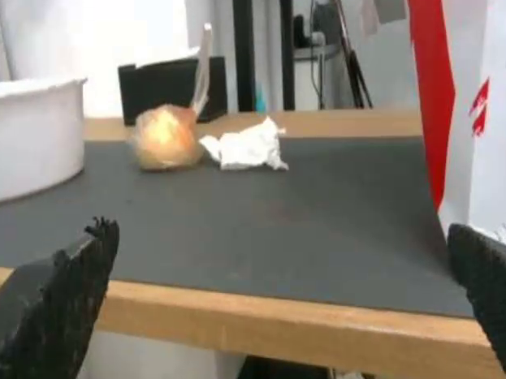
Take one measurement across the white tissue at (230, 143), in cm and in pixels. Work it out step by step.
Real size ≈ 9.9 cm
Opposite edges: (201, 143), (278, 143)
Size in the image = 278 - 201 = 77 px
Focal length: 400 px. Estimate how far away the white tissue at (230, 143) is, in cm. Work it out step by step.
Depth = focal length · real size / size in the image = 400 · 9.9 / 77 = 51.4 cm
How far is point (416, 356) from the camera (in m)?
0.21
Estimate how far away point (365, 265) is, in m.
0.27
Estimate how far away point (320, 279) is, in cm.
25.9
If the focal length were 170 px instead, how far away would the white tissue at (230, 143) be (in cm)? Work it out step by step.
Depth = focal length · real size / size in the image = 170 · 9.9 / 77 = 21.9 cm
